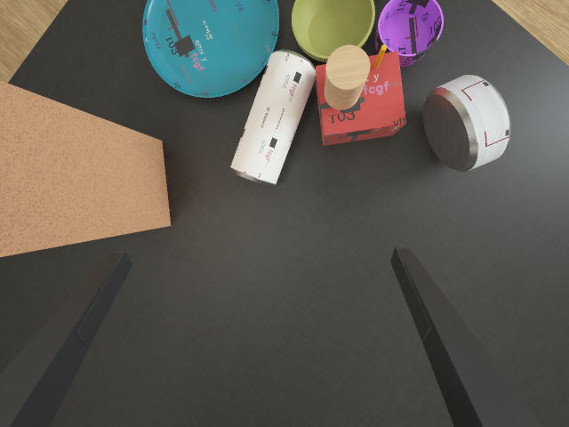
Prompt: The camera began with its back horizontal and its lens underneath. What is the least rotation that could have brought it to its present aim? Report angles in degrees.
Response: 7

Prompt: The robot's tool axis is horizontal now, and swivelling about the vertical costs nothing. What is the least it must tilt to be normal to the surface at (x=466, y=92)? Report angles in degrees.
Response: 58

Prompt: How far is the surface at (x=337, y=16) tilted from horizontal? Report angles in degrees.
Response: 0

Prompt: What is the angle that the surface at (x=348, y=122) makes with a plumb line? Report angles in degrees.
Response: 90

